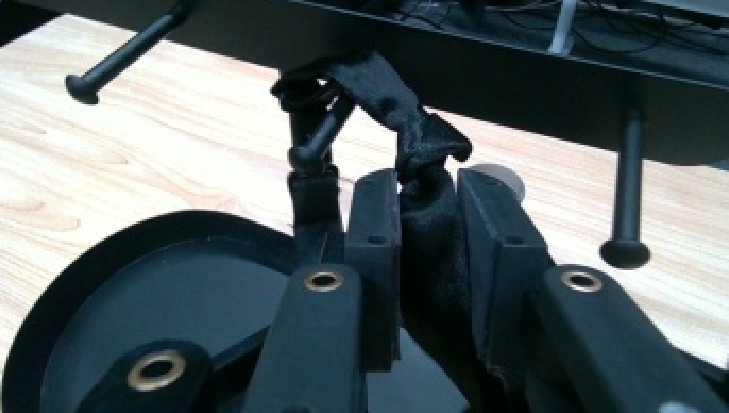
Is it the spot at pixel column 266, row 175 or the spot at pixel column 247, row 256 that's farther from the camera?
the spot at pixel column 266, row 175
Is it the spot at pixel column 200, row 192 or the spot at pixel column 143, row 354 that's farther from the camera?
the spot at pixel column 200, row 192
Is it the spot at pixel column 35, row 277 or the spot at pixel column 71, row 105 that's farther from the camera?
the spot at pixel column 71, row 105
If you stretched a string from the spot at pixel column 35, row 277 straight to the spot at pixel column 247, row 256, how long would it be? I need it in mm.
roughly 141 millimeters
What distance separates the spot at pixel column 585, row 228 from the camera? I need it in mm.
roughly 301 millimeters
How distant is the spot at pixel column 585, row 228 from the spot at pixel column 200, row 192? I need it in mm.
roughly 276 millimeters
